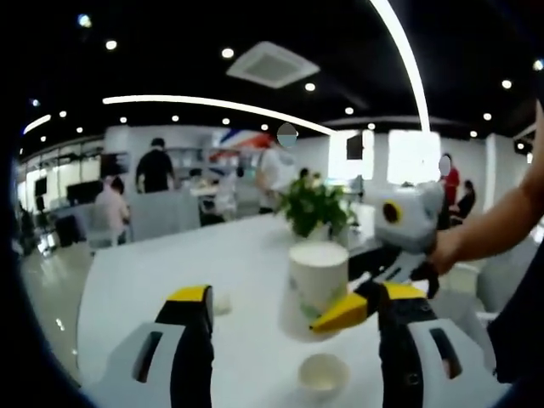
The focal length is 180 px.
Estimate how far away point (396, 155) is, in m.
4.75
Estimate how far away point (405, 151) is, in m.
4.50
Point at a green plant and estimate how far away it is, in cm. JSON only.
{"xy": [310, 206], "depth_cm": 75.6}
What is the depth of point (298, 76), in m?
2.04
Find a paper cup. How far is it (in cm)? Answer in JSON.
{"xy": [316, 285], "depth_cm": 13.0}
